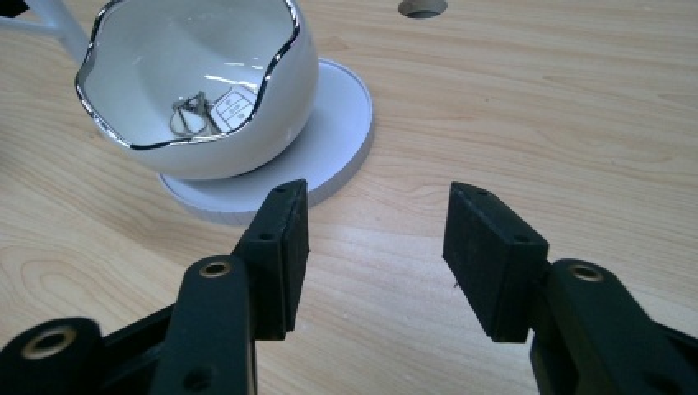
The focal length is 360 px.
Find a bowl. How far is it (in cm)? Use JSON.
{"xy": [196, 76], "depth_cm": 26.2}
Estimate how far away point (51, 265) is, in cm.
23.7
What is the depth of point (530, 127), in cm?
25.0
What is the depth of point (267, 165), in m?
0.245
